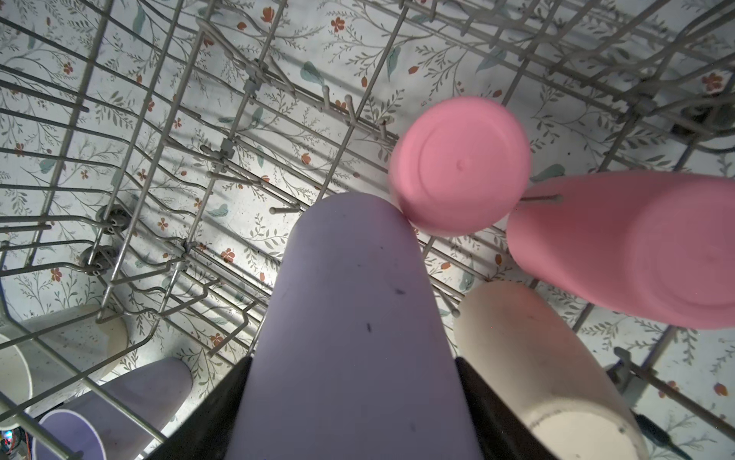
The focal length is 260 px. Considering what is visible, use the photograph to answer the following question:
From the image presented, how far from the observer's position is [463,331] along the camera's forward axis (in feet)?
0.646

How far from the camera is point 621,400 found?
0.388 feet

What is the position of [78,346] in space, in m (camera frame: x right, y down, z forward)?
(-0.288, 0.121, 0.269)

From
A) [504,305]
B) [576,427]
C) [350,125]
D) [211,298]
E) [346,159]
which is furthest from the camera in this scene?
[211,298]

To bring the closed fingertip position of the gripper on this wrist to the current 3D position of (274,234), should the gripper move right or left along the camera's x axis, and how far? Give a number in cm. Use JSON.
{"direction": "left", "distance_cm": 8.9}

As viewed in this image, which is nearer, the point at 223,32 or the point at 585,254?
the point at 585,254

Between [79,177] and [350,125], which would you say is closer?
[350,125]

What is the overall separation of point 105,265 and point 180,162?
143 millimetres

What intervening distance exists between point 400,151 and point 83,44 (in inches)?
17.76

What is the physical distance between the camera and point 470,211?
120mm

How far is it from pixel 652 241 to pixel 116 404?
369 mm

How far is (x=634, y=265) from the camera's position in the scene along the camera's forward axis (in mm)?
108

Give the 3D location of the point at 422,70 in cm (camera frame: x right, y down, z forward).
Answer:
(6.9, -14.4, 25.9)

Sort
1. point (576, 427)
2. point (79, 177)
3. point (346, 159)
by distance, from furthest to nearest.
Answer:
point (79, 177) → point (346, 159) → point (576, 427)

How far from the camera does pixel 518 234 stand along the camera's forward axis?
0.189 metres

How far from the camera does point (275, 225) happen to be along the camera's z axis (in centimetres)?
29.1

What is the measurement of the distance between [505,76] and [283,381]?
29.8cm

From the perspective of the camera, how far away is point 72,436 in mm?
217

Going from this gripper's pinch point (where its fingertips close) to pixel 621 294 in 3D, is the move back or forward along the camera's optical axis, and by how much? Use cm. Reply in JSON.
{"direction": "forward", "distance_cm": 2.1}

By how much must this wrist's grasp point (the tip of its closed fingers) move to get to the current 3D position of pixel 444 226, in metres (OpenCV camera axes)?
(0.044, -0.049, 0.030)

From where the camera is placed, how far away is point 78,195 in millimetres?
335

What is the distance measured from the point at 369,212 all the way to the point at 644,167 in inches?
10.99

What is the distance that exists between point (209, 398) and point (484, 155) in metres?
0.131

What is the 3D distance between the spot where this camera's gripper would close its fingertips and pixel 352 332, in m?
0.033

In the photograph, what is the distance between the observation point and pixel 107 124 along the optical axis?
324mm

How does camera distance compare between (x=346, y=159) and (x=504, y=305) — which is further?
(x=346, y=159)

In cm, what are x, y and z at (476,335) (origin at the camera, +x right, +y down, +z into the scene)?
(8.4, 7.1, 17.5)
